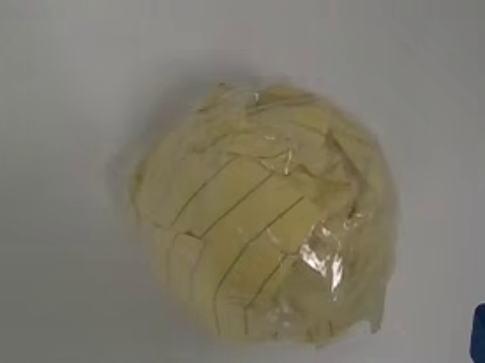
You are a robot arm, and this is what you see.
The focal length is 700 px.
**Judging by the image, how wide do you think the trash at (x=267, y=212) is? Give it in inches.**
2.6 inches

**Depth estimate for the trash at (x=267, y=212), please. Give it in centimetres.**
14.7 centimetres

